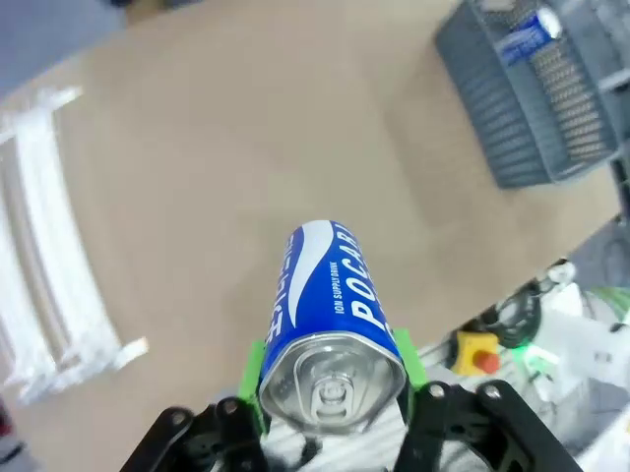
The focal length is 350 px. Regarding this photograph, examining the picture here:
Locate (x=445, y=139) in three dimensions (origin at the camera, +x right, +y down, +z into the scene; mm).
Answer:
(182, -171, 487)

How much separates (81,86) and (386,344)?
52.6cm

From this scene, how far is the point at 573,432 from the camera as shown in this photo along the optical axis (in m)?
0.717

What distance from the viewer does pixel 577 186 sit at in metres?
0.546

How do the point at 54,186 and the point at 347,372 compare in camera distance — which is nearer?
the point at 347,372

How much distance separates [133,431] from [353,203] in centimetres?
43.8

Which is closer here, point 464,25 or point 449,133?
point 464,25

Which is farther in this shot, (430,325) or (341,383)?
(430,325)

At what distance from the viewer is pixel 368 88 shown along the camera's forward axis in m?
0.465

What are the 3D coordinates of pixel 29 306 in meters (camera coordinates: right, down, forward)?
(-0.404, 0.071, 0.369)

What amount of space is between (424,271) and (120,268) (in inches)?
15.95

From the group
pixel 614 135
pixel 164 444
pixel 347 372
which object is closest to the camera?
pixel 164 444

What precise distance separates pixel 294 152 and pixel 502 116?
0.288 m

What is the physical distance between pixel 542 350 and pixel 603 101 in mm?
496

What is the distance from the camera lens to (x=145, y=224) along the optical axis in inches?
16.06

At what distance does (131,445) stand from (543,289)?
82.0 cm

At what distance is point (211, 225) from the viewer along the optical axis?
424 mm

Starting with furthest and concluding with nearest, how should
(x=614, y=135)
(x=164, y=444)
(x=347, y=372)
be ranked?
(x=614, y=135), (x=347, y=372), (x=164, y=444)

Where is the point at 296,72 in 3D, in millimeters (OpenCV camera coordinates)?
(-35, -251, 444)

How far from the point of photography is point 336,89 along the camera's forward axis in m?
0.455

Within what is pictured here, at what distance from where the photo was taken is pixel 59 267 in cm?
37.9

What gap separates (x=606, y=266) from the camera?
1.772 meters

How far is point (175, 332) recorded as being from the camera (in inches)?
16.36
